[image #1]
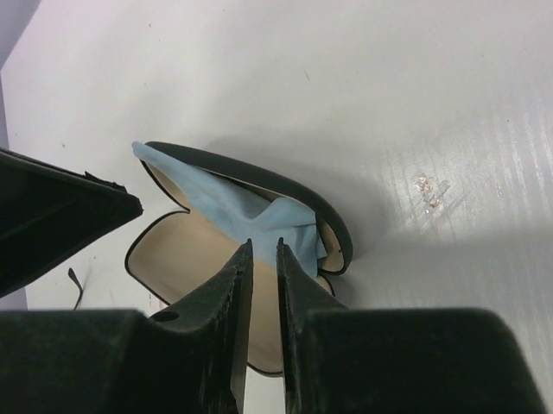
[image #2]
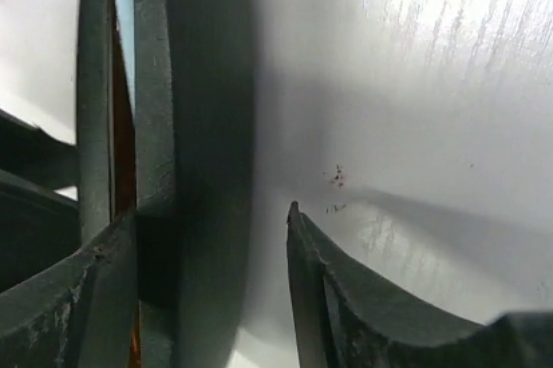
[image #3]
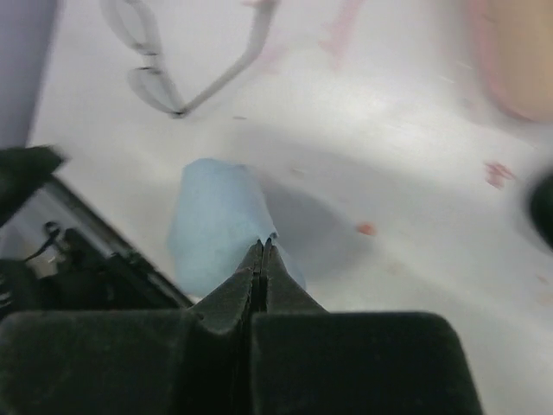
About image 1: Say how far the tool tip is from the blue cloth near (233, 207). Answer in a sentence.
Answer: The blue cloth near (233, 207) is located 42 mm from the end effector's fingertips.
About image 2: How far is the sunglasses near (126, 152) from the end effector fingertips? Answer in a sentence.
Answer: The sunglasses near (126, 152) are located 32 mm from the end effector's fingertips.
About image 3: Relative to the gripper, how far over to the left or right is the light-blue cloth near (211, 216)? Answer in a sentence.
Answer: To be in line with the light-blue cloth near (211, 216), the fingertips should slide 32 mm to the left.
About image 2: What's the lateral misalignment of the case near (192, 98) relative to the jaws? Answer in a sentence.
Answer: The left/right gap between the gripper fingers and the case near (192, 98) measures 5 mm to the left.
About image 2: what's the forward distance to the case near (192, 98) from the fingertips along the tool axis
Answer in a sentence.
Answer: Along where the gripper points, the separation between its tips and the case near (192, 98) is 18 mm.
